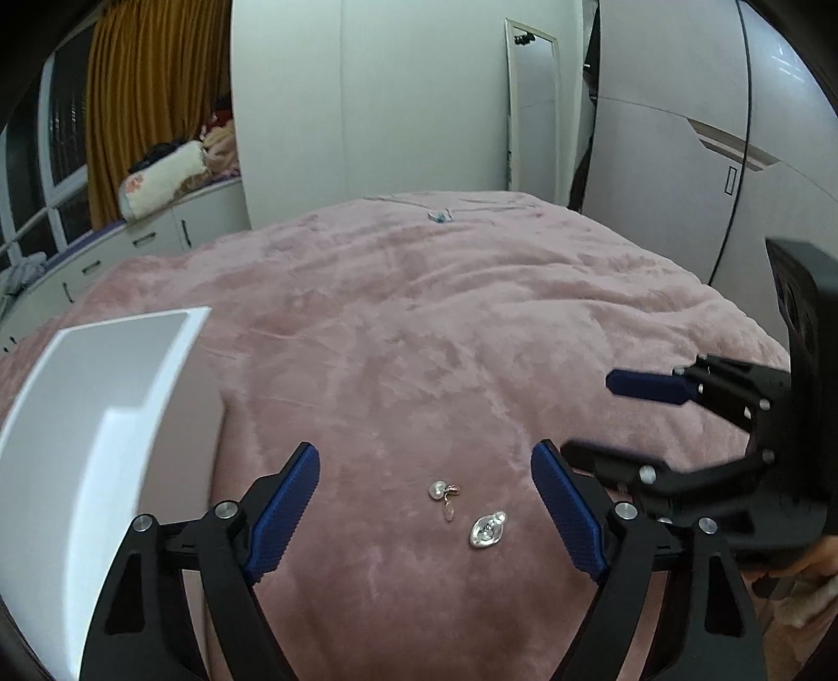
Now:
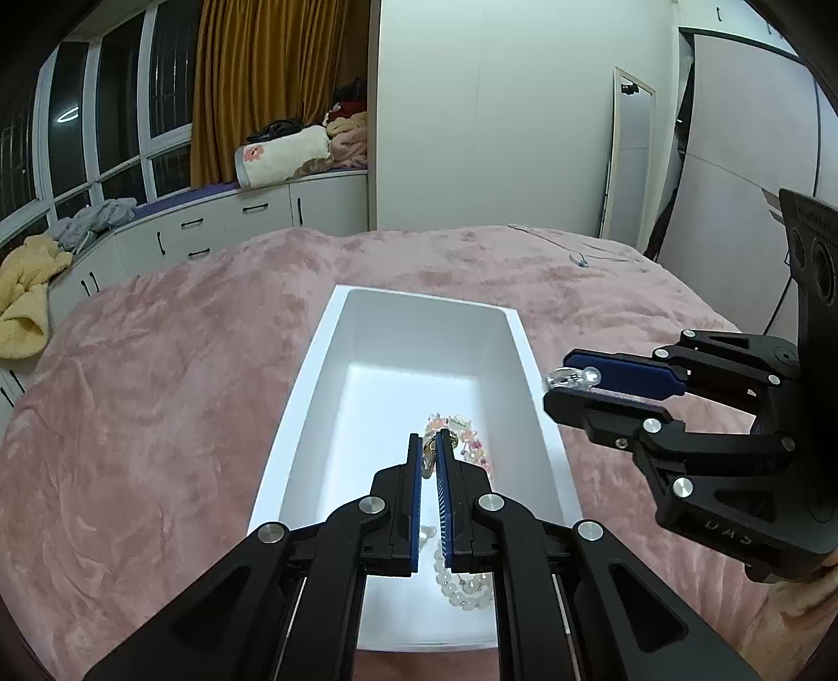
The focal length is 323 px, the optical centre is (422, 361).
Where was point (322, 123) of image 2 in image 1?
[200, 137]
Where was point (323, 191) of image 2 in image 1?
[205, 207]
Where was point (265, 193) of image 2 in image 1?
[151, 222]
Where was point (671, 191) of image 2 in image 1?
[586, 140]
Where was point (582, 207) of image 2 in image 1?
[484, 169]
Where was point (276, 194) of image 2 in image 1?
[161, 220]
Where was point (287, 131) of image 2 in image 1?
[165, 154]
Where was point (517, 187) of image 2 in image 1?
[402, 160]
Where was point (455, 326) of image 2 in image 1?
[155, 347]
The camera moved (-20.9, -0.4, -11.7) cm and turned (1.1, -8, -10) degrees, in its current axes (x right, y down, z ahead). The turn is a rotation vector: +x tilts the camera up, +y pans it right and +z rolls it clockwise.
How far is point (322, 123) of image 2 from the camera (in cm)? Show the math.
Same point in image 1: (200, 137)
Lens distortion: too large to triangulate
Depth by eye ≈ 121.7 cm
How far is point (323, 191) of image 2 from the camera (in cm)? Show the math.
Same point in image 1: (205, 207)
Lens distortion: too large to triangulate
Depth by eye ≈ 130.7 cm
